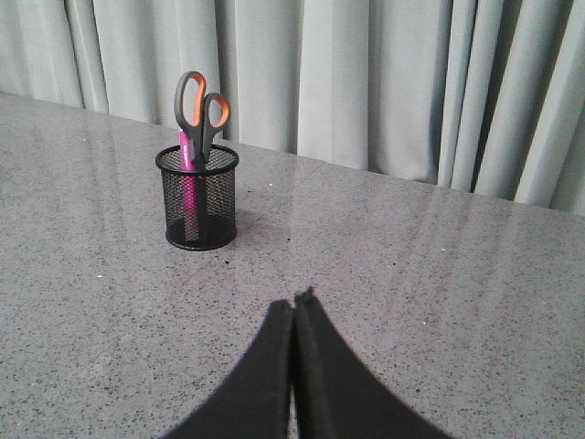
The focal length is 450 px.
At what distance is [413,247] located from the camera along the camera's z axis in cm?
52.6

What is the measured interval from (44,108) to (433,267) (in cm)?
86.4

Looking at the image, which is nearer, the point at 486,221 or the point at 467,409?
the point at 467,409

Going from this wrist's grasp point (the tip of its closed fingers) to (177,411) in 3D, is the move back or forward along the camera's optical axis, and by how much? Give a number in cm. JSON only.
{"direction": "forward", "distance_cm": 19.5}

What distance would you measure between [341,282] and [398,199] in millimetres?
225

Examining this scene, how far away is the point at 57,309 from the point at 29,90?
834mm

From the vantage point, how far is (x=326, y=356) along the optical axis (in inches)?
3.28

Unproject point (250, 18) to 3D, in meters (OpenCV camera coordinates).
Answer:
(-0.073, -0.308, 0.726)

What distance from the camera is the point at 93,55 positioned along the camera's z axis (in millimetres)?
892

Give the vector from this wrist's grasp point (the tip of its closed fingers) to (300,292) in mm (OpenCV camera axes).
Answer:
(3, 48, 319)

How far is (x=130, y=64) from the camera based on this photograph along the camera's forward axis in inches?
33.76

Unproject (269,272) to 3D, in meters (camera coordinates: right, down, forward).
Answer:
(-0.028, 0.064, 0.465)

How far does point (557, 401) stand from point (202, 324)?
0.936 feet

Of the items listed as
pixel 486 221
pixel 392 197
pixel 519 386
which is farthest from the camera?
pixel 392 197

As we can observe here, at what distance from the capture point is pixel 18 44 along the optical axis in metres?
0.995

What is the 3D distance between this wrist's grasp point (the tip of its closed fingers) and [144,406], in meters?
0.248

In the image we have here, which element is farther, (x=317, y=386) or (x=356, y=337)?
(x=356, y=337)

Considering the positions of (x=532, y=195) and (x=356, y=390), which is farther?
(x=532, y=195)

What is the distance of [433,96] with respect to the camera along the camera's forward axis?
27.40 inches

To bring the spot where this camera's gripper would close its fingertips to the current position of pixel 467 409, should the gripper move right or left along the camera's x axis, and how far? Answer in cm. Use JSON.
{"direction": "right", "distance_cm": 12.3}

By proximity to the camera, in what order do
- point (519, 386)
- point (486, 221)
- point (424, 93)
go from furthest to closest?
1. point (424, 93)
2. point (486, 221)
3. point (519, 386)

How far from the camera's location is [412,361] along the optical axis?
366 mm

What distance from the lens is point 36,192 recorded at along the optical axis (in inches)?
23.67

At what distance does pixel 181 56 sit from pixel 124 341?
573 mm

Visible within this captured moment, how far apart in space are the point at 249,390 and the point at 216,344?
0.314 meters

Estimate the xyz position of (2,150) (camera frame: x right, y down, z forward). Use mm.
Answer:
(-474, -96, 728)

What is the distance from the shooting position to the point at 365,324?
15.84 inches
